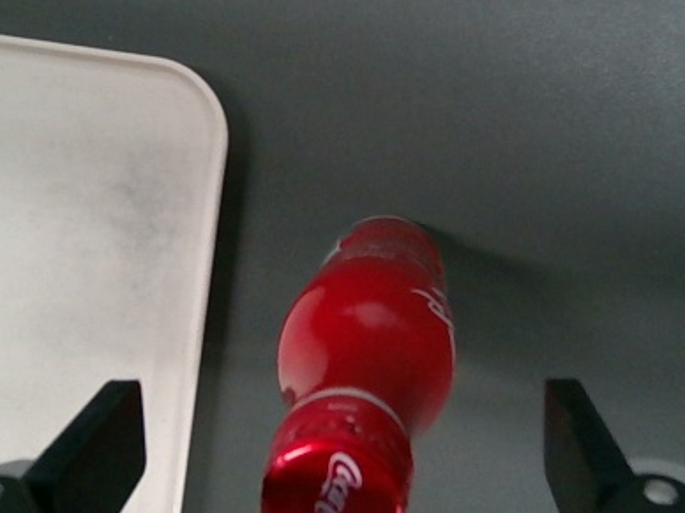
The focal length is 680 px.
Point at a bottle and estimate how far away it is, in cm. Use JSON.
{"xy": [364, 353], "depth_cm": 16.1}
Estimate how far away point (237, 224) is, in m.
0.303
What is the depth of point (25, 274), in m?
0.307
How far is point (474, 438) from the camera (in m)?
0.304
